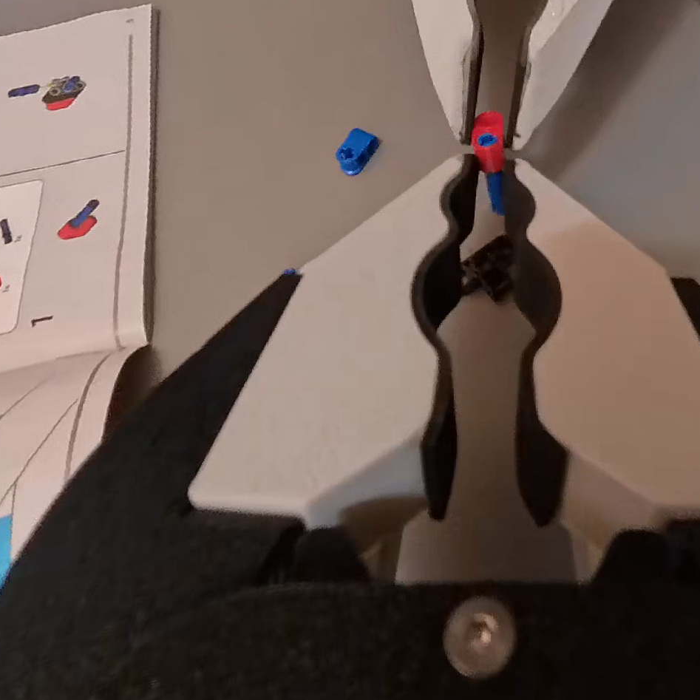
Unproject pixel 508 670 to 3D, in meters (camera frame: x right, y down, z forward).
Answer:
(0.014, 0.025, 0.053)

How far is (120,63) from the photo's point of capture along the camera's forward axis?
0.751 feet

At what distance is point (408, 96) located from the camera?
0.200 metres

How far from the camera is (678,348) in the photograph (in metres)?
0.077

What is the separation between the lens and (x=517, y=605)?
0.183 feet

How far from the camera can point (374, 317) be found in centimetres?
9.1

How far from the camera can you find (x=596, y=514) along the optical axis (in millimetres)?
70

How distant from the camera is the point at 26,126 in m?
0.232

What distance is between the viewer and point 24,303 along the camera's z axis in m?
0.210

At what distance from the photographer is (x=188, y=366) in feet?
0.293
